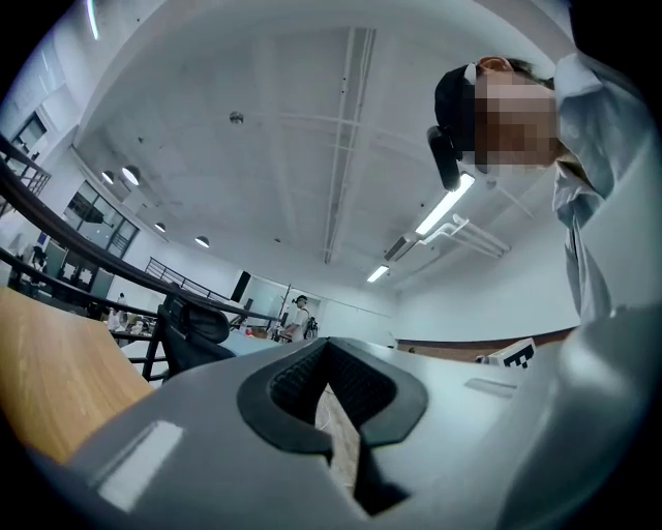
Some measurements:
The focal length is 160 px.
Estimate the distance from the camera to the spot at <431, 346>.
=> 10 ft
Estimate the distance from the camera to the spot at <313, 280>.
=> 17 ft
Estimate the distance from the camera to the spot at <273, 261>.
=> 17 ft
